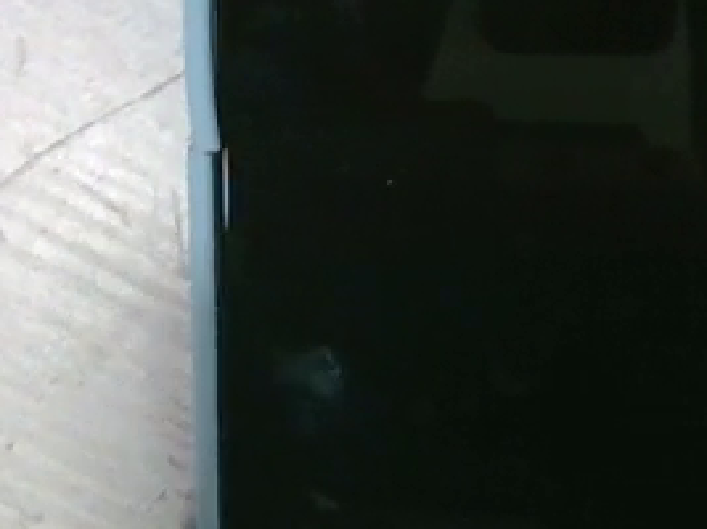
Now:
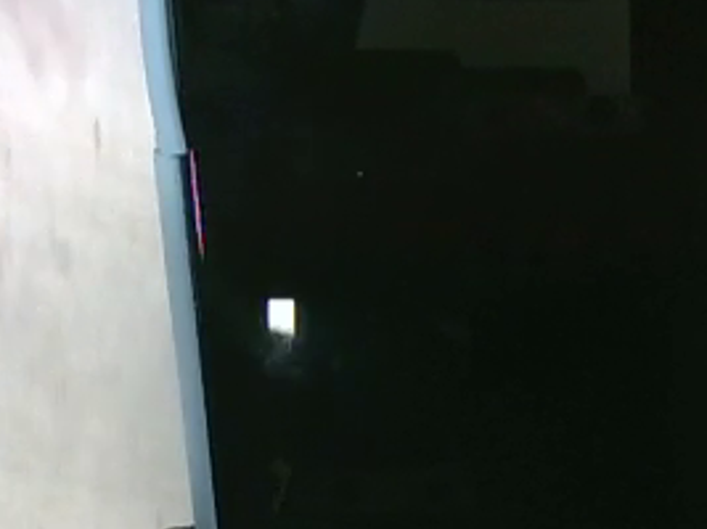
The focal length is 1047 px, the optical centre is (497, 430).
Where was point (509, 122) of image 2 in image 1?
moved
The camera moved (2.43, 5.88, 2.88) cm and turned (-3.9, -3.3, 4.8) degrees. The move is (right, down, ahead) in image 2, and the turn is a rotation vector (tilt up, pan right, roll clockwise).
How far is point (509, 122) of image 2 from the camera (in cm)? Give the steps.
Same point in image 1: it moved, so can't triangulate
Depth ≈ 11.3 cm
